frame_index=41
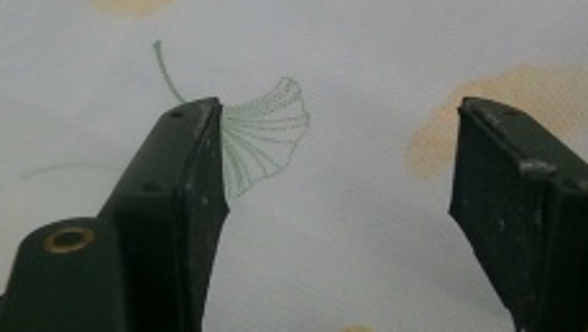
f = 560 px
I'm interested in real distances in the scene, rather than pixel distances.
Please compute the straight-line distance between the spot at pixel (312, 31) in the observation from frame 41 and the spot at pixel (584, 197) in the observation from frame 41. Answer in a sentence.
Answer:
The distance separating the spot at pixel (312, 31) in the observation from frame 41 and the spot at pixel (584, 197) in the observation from frame 41 is roughly 4.4 in.
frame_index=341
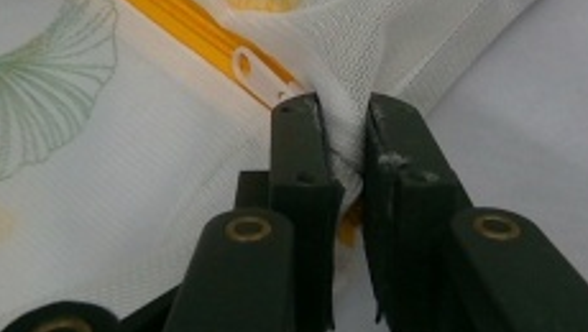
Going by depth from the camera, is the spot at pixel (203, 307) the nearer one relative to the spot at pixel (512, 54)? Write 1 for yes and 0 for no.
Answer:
1
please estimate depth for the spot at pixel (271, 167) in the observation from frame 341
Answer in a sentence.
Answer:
The camera sees the spot at pixel (271, 167) in the observation from frame 341 at a depth of 3.2 in.
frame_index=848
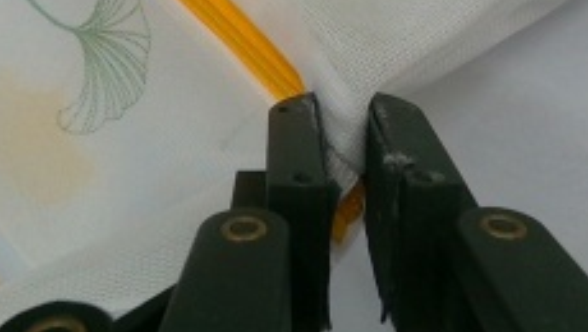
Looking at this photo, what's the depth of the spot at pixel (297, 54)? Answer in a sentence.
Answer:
The spot at pixel (297, 54) appears at a camera distance of 5.1 in.
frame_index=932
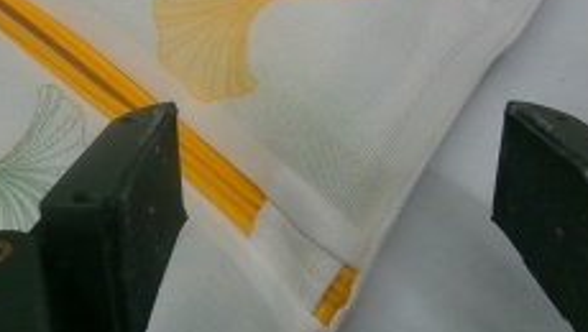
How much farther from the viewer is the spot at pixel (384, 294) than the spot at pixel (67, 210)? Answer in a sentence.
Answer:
The depth offset of the spot at pixel (384, 294) relative to the spot at pixel (67, 210) is 2.3 in.
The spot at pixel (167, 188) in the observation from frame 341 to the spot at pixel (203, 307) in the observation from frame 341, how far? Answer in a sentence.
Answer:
A straight line from the spot at pixel (167, 188) in the observation from frame 341 to the spot at pixel (203, 307) in the observation from frame 341 would be 2.9 in long.
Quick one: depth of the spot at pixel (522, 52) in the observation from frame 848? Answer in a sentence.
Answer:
The photo places the spot at pixel (522, 52) in the observation from frame 848 at a depth of 5.3 in.
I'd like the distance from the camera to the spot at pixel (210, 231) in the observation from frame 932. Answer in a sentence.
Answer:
Measured from the camera, the spot at pixel (210, 231) in the observation from frame 932 is 5.5 in away.
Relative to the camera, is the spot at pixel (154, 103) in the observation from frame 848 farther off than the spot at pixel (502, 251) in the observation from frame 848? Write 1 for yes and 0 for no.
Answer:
1
